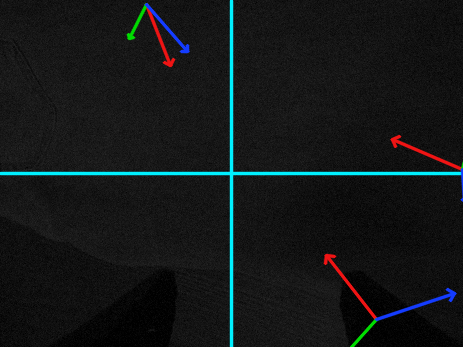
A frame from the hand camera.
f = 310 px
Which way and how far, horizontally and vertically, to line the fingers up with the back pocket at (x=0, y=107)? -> It needs 24.1 centimetres left and 0.6 centimetres up.
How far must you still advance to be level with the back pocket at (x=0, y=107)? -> The back pocket at (x=0, y=107) is 21.3 centimetres ahead.
